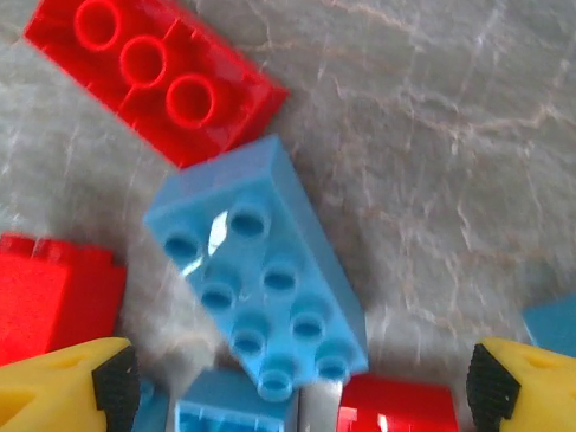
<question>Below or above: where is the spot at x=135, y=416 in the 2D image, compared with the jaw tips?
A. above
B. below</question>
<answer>B. below</answer>
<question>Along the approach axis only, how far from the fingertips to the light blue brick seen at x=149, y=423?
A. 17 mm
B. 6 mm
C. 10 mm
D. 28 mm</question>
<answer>D. 28 mm</answer>
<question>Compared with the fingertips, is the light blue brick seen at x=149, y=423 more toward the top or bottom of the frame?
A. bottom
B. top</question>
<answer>A. bottom</answer>
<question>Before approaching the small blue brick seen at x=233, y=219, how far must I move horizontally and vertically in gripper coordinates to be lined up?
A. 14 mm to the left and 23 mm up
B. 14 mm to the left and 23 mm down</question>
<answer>A. 14 mm to the left and 23 mm up</answer>
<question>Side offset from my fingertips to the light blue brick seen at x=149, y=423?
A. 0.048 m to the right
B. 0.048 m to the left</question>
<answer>B. 0.048 m to the left</answer>
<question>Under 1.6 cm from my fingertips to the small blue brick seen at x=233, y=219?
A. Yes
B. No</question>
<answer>B. No</answer>
